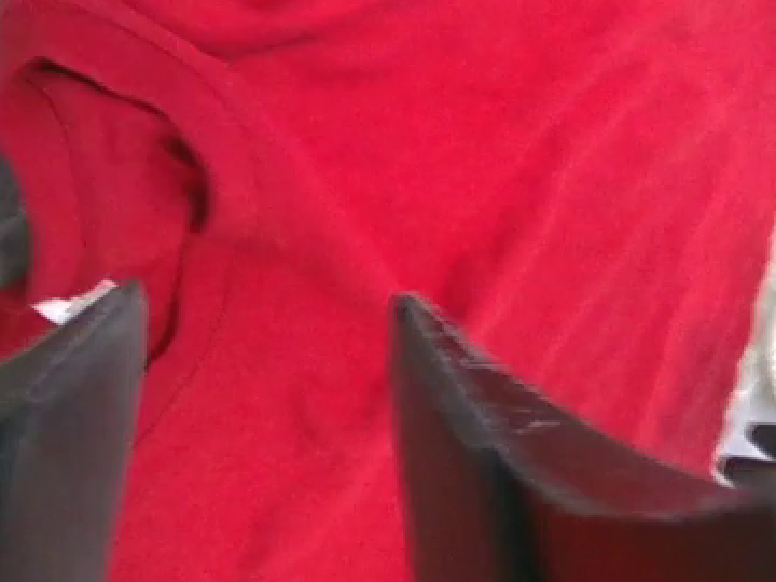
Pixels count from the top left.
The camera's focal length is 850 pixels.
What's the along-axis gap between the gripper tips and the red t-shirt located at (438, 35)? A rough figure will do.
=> 19 cm.
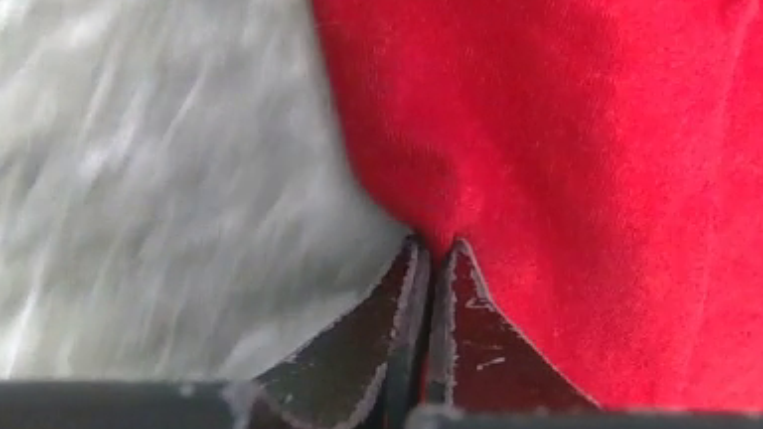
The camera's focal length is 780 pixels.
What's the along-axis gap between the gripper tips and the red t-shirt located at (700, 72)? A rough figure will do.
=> 4 cm.
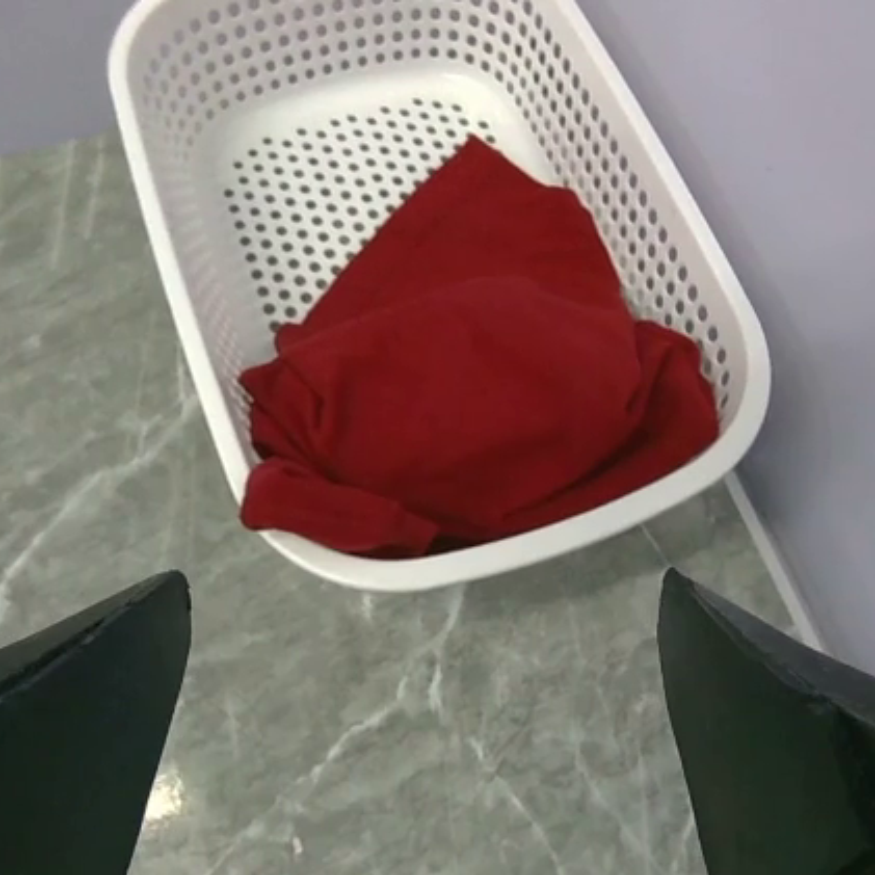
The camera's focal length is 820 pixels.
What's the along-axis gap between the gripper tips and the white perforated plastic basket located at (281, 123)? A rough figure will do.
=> 39 cm.
